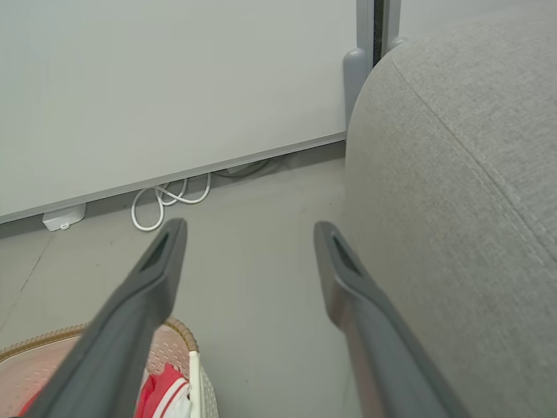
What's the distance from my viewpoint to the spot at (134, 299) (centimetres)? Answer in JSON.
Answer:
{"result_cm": 7.2}
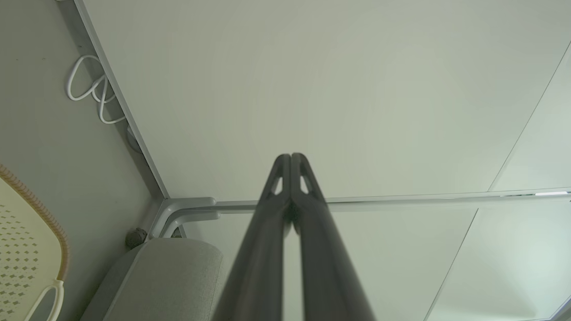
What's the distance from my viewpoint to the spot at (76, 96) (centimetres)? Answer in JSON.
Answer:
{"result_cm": 62.5}
